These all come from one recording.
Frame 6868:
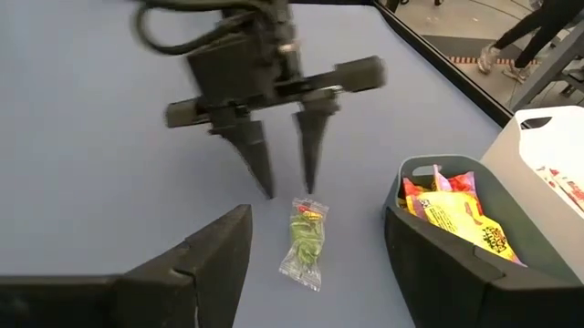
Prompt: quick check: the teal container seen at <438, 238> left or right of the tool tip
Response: right

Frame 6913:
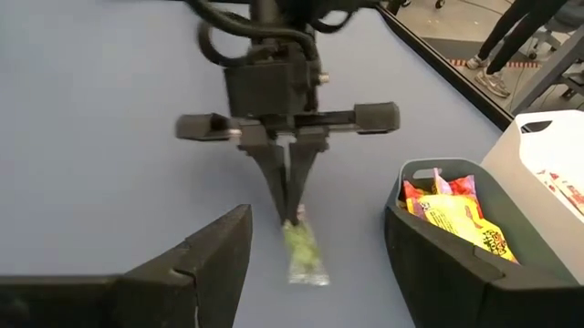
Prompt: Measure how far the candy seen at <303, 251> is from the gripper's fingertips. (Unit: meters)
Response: 0.147 m

